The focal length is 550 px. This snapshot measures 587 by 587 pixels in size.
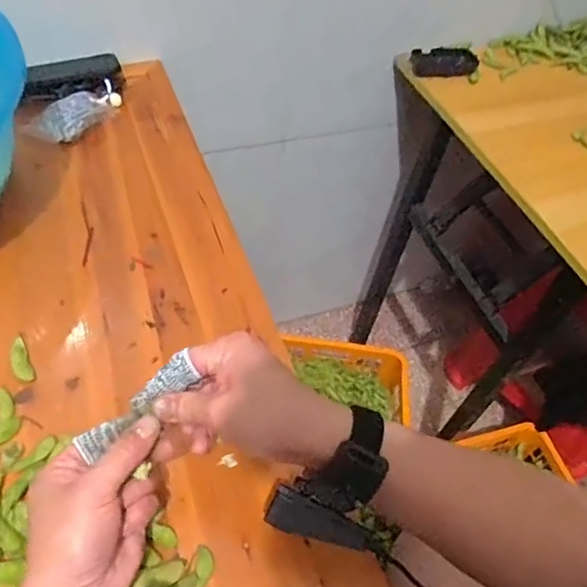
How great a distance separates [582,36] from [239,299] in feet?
3.032

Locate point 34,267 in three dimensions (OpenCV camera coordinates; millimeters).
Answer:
(-262, -26, 560)

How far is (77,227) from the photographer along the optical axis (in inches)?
23.59

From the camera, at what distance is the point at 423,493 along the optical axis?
370 millimetres

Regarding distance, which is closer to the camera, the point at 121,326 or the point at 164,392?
the point at 164,392

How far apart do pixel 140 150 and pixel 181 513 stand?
0.449 metres

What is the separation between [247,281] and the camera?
57.3cm

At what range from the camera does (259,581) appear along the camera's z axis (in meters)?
0.403

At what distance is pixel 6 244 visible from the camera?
0.577 meters

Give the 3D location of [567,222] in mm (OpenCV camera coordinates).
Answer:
(518, -133, 1048)

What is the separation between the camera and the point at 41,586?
31.5cm

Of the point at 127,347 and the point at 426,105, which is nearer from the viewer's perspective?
the point at 127,347

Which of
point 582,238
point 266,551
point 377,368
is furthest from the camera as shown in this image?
point 377,368

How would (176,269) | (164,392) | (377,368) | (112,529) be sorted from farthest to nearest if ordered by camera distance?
(377,368) > (176,269) > (164,392) > (112,529)

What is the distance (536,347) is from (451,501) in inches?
33.90

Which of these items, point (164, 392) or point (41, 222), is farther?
point (41, 222)

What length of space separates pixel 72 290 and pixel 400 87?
0.716m

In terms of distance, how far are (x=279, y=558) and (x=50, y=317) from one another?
30.0 centimetres

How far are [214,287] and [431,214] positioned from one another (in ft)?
2.005

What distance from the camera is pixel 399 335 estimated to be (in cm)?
150.2

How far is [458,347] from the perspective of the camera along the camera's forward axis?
57.28 inches

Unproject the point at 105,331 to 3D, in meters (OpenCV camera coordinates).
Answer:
(-0.176, 0.035, 0.518)

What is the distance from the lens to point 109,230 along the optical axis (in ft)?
1.965
